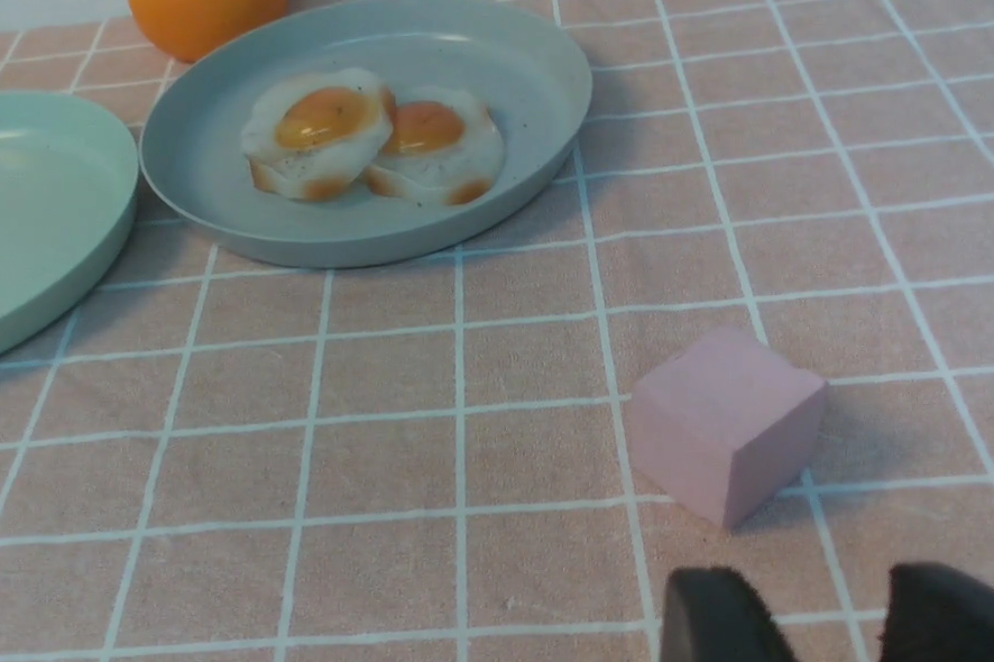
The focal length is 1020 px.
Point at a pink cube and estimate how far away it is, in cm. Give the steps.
Location: (725, 408)
Opposite edges: (643, 376), (800, 470)
Apparent size = √((800 − 643)² + (470 − 376)²) = 183 px
Actual size ≈ 5.0 cm
Distance from the camera = focal length × actual size / apparent size = 1020 × 5.0 / 183 = 27.9 cm
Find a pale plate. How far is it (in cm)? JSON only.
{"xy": [480, 46], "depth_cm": 46.7}
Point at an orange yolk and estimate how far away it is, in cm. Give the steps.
Location: (425, 119)
Opposite edges: (394, 131), (463, 123)
Apparent size = √((463 − 394)² + (131 − 123)²) = 69 px
Actual size ≈ 2.9 cm
Distance from the camera = focal length × actual size / apparent size = 1020 × 2.9 / 69 = 42.9 cm
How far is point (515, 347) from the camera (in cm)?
33.3
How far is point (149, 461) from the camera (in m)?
0.321
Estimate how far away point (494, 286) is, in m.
0.357
